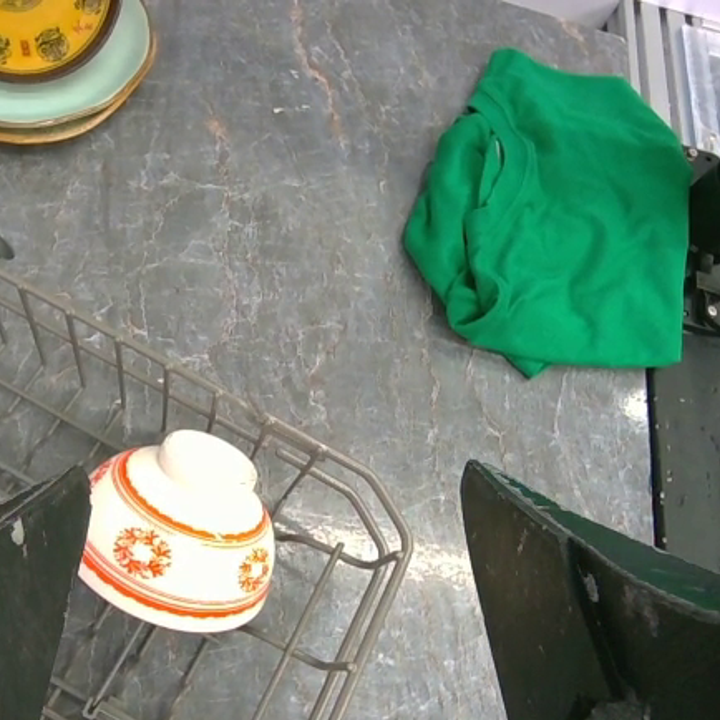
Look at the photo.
Which way should the bowl at <181, 543> slide to get closer to the centre of the photo, left or right? Format: JSON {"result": "right"}
Would the bowl at <181, 543> be on the right or left hand side of a person looking over the camera's shoulder? Format: JSON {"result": "left"}
